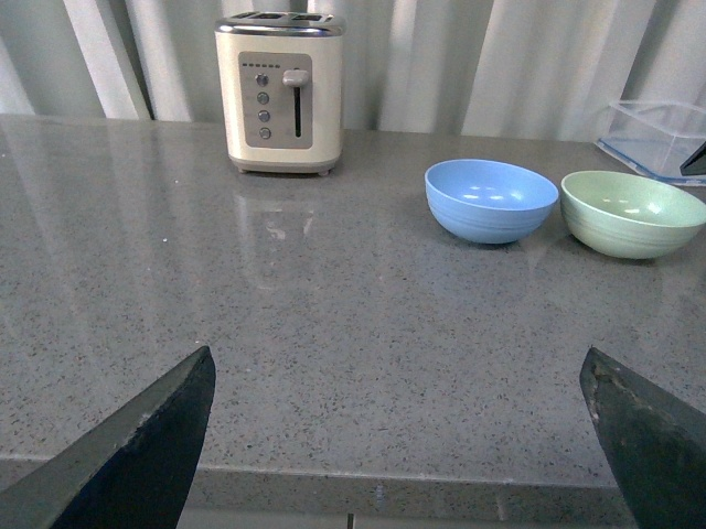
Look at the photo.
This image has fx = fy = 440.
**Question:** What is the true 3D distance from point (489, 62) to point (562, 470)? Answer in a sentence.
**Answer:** In the real scene, point (489, 62) and point (562, 470) are separated by 67.7 cm, point to point.

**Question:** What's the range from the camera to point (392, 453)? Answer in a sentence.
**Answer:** The estimated depth of point (392, 453) from the camera is 24.4 cm.

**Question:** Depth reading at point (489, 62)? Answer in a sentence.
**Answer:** The distance between the lens and point (489, 62) is 72.6 cm.

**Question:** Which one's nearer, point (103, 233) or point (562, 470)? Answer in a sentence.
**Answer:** Of point (103, 233) and point (562, 470), the shallower in depth is point (562, 470).

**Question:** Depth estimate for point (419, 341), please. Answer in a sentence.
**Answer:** Seen from the camera, point (419, 341) lies at a depth of 32.4 cm.

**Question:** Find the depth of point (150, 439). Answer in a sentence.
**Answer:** Seen from the camera, point (150, 439) lies at a depth of 7.3 cm.

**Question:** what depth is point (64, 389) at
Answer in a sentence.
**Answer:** The distance from the camera to point (64, 389) is 27.4 cm.

